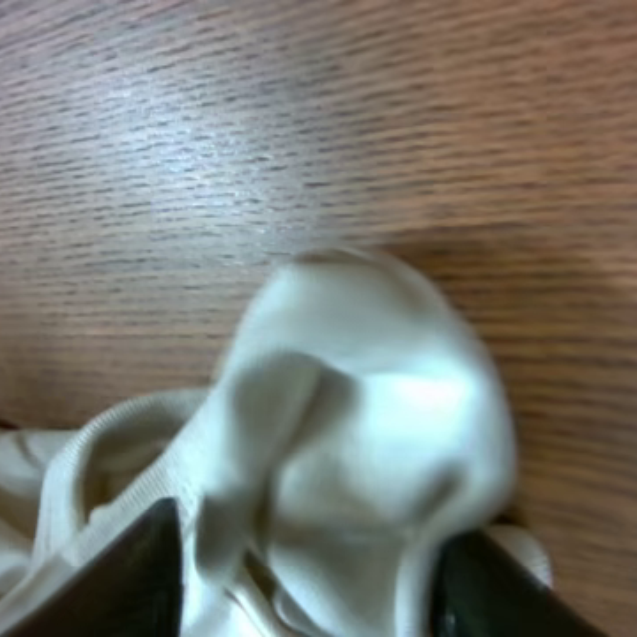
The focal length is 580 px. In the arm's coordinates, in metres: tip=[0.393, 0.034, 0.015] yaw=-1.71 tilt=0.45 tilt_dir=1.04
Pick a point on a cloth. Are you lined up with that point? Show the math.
Cloth: pixel (330, 460)
Where the gripper would land: (323, 513)
Gap right in the picture ≈ 0.000 m
Gap up in the picture ≈ 0.008 m
Picture right, in the arm's axes = (cos(yaw), sin(yaw)) = (cos(-1.71), sin(-1.71)) = (-0.139, -0.990)
Picture up, in the arm's axes = (-sin(yaw), cos(yaw)) = (0.990, -0.139)
Move = gap right × picture right + gap up × picture up = 0.000 × (-0.139, -0.990) + 0.008 × (0.990, -0.139) = (0.008, -0.001) m
Goal = tip + move = (0.393, 0.034) + (0.008, -0.001) = (0.401, 0.033) m
Distance to move = √(0.008² + (-0.001)²) = 0.008 m
Lined up (within 0.02 m)? 0.008 < 0.02, so yes
